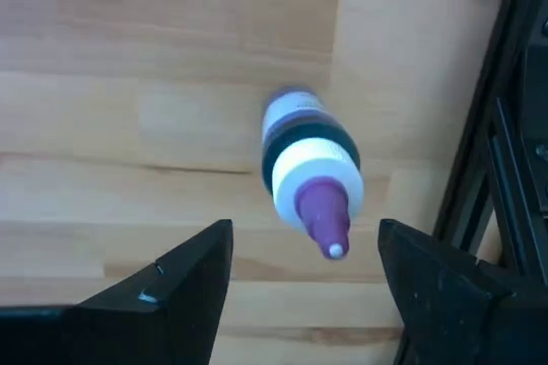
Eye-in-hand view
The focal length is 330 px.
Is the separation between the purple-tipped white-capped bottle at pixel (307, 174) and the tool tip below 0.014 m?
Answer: no
